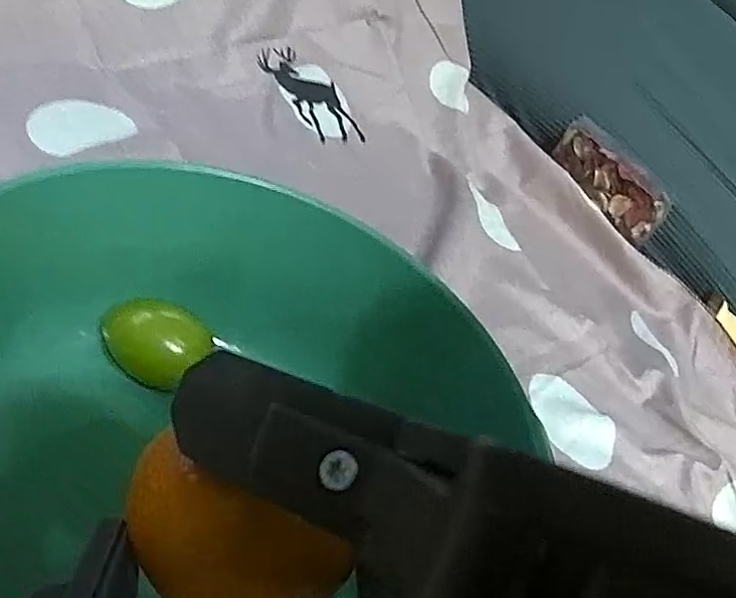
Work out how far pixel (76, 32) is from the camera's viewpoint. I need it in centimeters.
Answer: 38.8
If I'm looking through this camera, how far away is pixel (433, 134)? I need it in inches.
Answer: 21.5
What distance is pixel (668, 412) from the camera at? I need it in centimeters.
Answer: 40.3
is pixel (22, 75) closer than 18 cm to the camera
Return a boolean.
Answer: false
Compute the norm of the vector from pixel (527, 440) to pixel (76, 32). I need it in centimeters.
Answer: 40.6
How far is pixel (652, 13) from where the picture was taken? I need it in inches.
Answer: 24.3
